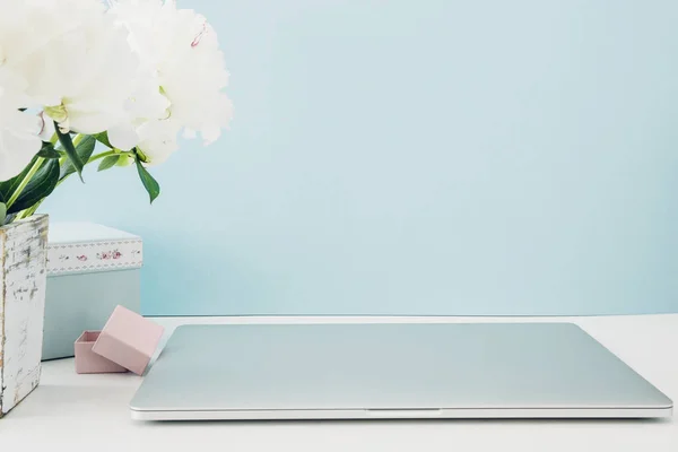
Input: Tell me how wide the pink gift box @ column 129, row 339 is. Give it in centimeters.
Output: The pink gift box @ column 129, row 339: about 4.2 cm.
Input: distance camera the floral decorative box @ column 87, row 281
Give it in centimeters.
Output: Approximately 88.5 cm.
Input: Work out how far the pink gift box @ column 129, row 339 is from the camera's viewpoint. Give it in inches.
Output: About 32.6 in from the camera.
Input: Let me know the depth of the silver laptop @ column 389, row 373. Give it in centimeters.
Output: It's 78.7 cm away.
